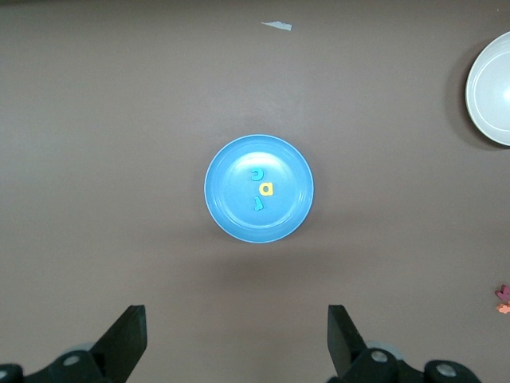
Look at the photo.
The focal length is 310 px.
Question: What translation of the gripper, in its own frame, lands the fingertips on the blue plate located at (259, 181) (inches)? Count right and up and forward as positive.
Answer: +1, +2, +16

